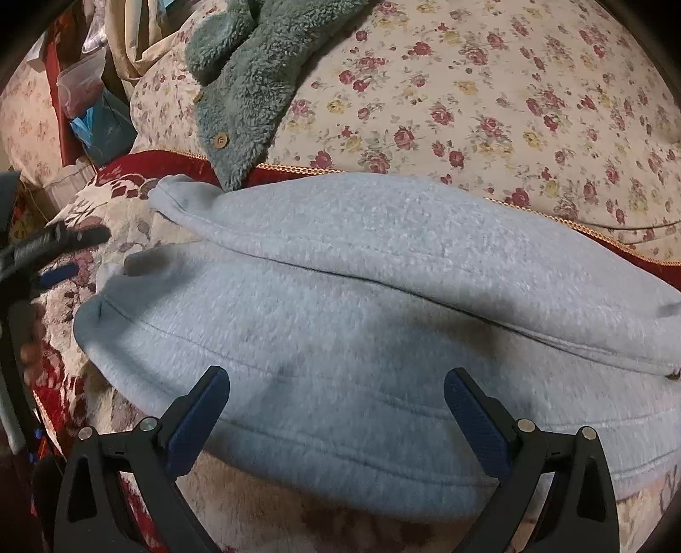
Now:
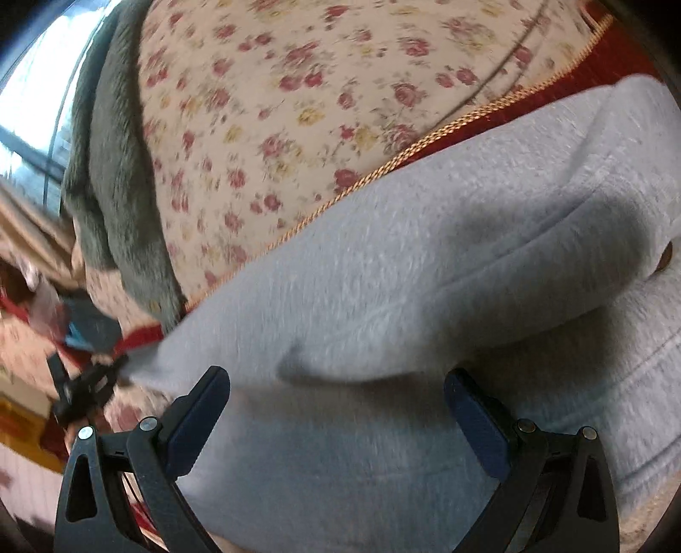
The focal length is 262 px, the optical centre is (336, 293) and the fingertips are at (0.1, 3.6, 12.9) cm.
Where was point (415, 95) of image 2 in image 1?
[592, 197]
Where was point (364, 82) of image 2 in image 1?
[576, 160]
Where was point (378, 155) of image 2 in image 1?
[549, 206]
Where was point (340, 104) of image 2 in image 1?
[556, 155]
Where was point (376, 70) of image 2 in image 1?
[586, 161]
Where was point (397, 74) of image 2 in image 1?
[594, 176]
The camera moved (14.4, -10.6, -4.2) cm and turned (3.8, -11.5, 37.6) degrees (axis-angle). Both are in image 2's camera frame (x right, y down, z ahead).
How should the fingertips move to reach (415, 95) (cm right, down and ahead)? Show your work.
Match in image 1: (592, 197)
Lens distortion: too large to triangulate
Depth by eye ≈ 19.2 cm
Right of the camera ≈ 7.7 cm
Down from the camera ≈ -19.3 cm
Offset = (right, down, depth) − fingertips = (7.7, -19.3, 19.2) − (0.1, 3.6, 12.9) = (7.6, -22.9, 6.3) cm
Is that point where the fingertips would close? no
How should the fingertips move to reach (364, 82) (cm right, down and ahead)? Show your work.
Match in image 1: (576, 160)
Lens distortion: too large to triangulate
Depth by eye ≈ 19.8 cm
Right of the camera ≈ 2.7 cm
Down from the camera ≈ -21.1 cm
Offset = (right, down, depth) − fingertips = (2.7, -21.1, 19.8) − (0.1, 3.6, 12.9) = (2.6, -24.7, 6.9) cm
Is that point where the fingertips would close? no
